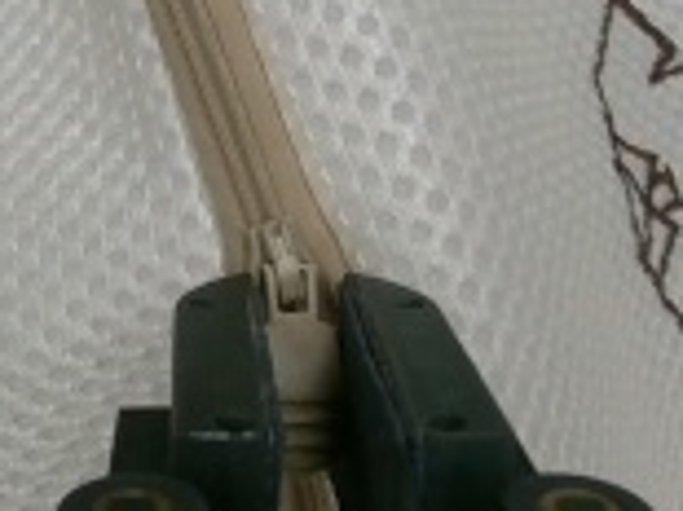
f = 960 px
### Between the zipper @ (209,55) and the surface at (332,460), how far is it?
~4 cm.

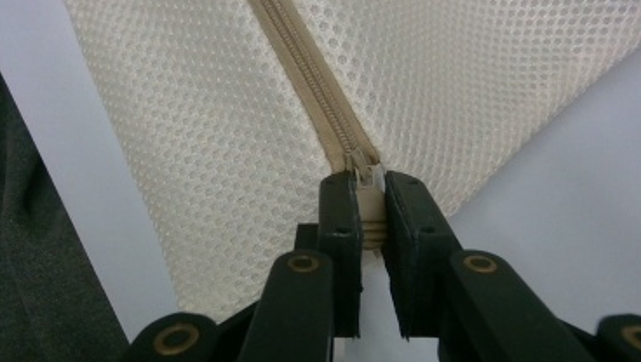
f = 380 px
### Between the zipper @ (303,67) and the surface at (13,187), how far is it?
~19 cm.

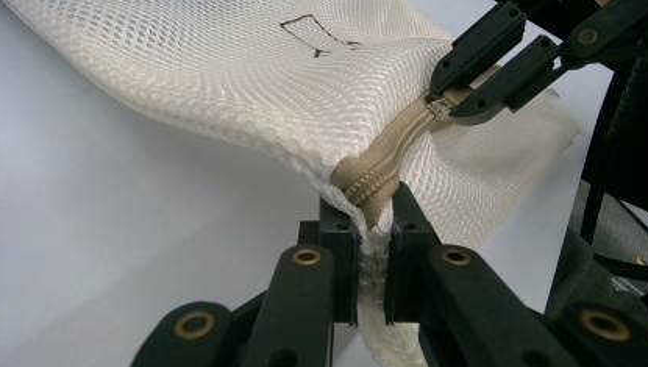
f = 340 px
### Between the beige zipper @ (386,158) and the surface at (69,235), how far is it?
~11 cm.

